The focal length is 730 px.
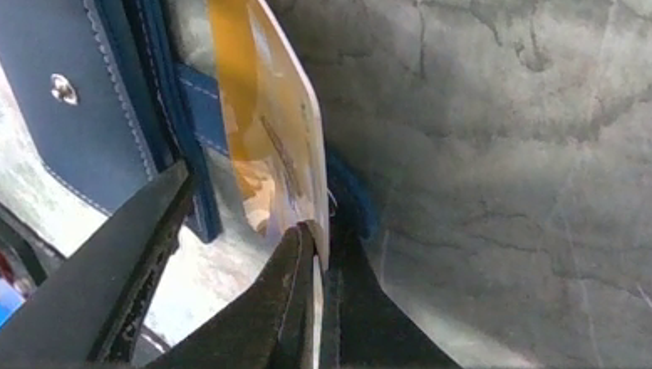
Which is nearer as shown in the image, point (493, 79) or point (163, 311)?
point (493, 79)

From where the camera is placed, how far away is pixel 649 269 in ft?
0.31

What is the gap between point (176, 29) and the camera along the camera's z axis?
15.6 cm

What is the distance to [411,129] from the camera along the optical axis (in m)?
0.12

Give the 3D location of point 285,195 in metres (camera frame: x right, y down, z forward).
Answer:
(-0.008, 0.002, 0.147)

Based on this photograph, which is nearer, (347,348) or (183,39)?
(347,348)

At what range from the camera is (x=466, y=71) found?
0.10 m

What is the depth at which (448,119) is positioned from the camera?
109 mm

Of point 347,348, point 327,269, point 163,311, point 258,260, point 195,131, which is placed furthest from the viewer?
point 163,311

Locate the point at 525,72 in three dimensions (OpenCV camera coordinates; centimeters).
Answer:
(2.6, -1.4, 9.2)

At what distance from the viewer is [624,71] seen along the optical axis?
3.20 inches

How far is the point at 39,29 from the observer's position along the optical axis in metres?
0.17

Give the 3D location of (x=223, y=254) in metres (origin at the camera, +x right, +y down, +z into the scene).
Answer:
(-0.030, 0.020, 0.216)

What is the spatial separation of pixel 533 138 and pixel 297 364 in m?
0.04

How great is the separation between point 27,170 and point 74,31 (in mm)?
223

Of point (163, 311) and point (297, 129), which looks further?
point (163, 311)

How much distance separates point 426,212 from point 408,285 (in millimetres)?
25

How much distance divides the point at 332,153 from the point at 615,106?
0.06 m

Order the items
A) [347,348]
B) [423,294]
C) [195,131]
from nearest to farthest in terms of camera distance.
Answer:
[347,348] → [423,294] → [195,131]

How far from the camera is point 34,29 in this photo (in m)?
0.17

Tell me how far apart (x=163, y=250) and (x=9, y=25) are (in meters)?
0.07

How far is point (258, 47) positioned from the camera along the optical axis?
0.13m

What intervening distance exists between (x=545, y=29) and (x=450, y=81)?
0.79 inches
